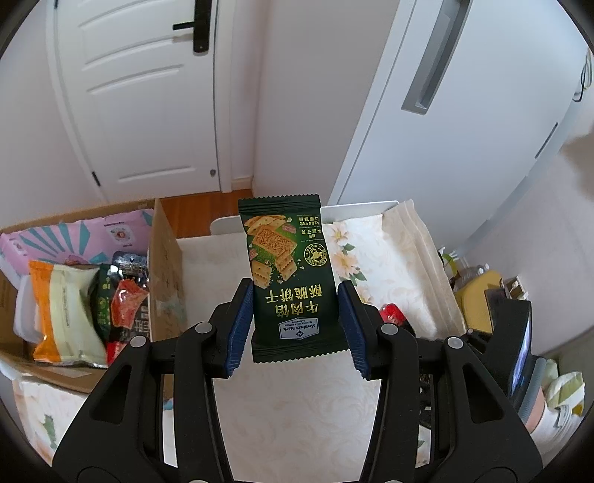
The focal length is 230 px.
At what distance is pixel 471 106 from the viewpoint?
230 mm

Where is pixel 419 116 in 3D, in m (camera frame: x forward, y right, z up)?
(0.237, 0.163, 0.162)

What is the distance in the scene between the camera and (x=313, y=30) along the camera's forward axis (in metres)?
0.27

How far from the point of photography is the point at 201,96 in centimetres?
78.0

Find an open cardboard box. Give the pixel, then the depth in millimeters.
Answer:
(163, 268), 169 millimeters

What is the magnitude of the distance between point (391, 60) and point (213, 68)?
857 mm

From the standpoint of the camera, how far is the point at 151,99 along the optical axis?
2.296 ft

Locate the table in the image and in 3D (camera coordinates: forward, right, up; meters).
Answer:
(297, 409), at (0.192, 0.000, -0.175)

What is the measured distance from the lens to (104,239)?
18.7cm

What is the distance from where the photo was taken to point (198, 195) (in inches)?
49.99

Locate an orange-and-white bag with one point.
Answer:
(62, 308)

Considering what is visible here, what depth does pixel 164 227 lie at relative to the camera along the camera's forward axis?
19.2 cm

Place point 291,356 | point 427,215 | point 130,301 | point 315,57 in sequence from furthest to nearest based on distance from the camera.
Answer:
point 427,215 > point 315,57 > point 130,301 > point 291,356

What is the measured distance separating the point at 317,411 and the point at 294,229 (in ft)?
0.65

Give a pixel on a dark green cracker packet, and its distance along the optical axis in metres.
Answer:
[286,275], 0.121 metres

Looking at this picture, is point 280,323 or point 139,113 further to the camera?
point 139,113

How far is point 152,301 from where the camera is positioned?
133 mm

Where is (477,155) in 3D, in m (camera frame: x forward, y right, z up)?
(0.354, 0.392, 0.179)

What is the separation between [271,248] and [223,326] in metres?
0.06

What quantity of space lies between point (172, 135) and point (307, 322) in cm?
112.8

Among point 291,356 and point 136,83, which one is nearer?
point 291,356
